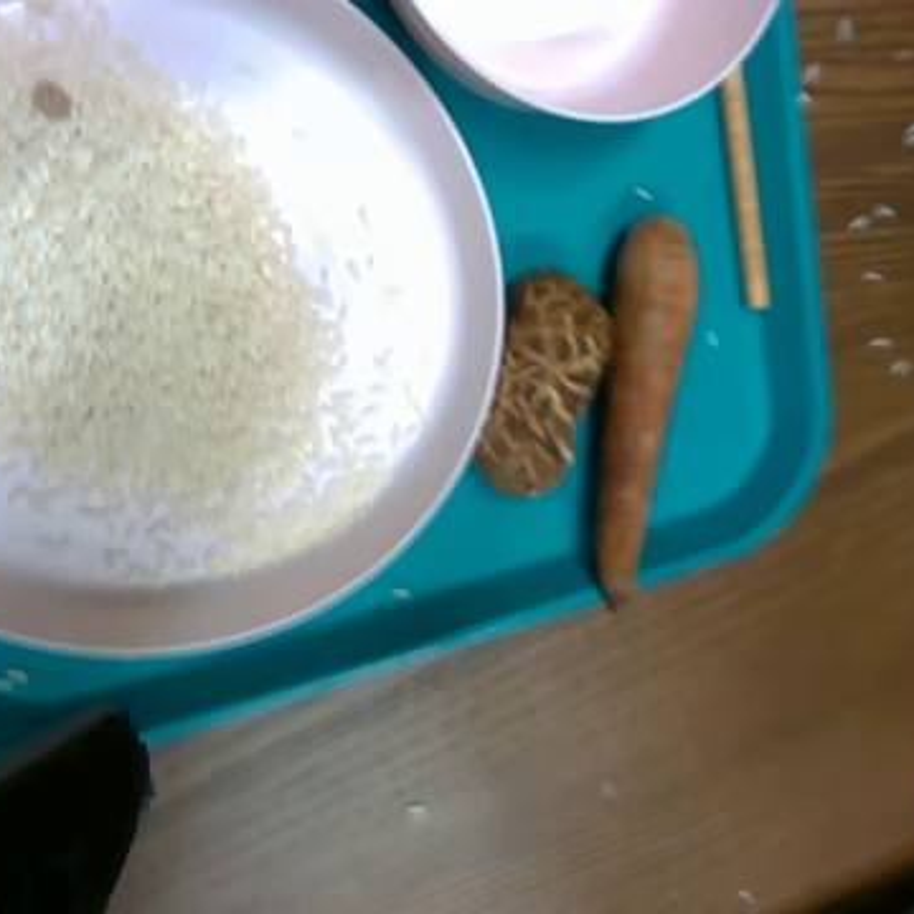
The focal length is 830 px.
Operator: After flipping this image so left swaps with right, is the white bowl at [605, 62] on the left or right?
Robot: Left.
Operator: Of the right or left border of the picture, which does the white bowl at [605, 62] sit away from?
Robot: Left.
